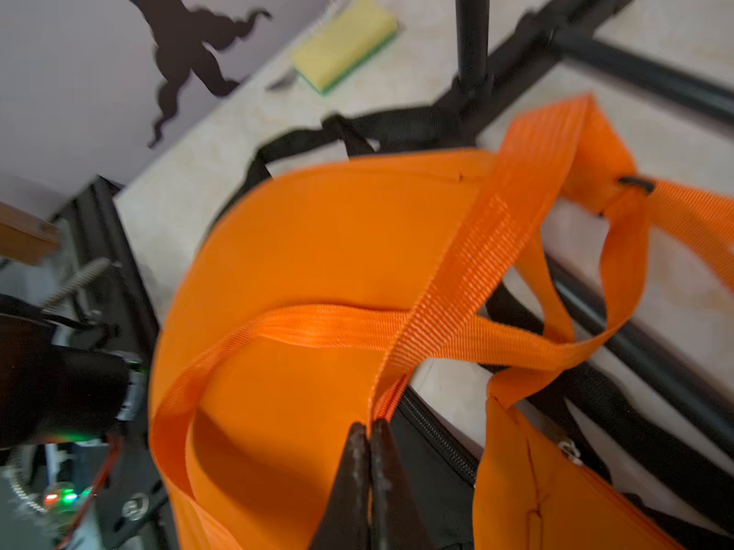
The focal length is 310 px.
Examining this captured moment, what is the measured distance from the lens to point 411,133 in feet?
0.824

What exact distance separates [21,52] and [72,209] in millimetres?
171

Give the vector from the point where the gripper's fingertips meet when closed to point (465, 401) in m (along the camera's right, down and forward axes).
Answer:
(0.061, 0.027, 0.101)

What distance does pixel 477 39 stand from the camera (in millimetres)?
218

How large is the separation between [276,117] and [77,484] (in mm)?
368

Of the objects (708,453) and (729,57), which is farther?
(729,57)

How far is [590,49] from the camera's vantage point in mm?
242

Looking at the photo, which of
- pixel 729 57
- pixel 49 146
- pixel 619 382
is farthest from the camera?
pixel 49 146

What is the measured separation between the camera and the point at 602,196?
0.635 feet

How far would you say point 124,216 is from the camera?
382 mm

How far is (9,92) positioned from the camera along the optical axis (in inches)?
13.62

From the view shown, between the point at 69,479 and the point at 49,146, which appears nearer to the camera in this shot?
the point at 69,479

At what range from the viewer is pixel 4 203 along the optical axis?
1.178 ft

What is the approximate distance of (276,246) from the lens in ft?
0.650

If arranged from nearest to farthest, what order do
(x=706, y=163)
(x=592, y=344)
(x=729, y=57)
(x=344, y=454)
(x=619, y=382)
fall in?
(x=344, y=454), (x=592, y=344), (x=619, y=382), (x=706, y=163), (x=729, y=57)

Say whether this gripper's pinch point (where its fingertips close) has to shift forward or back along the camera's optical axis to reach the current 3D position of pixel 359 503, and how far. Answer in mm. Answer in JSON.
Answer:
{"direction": "back", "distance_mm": 31}

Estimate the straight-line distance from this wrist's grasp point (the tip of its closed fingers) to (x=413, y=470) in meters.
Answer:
0.113

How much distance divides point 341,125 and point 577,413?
26.4 cm

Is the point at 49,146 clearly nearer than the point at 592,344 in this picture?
No

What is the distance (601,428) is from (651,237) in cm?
12.1

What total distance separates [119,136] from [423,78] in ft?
1.389

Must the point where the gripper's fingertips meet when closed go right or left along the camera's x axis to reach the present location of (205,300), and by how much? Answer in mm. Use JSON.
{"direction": "left", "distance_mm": 108}

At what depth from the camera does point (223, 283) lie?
20.3 cm

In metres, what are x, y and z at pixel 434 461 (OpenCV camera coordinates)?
(0.040, 0.103, 0.186)

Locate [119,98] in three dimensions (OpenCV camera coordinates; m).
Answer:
(-0.328, -0.219, 0.406)

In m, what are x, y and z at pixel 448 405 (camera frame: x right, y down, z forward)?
(0.052, 0.077, 0.199)
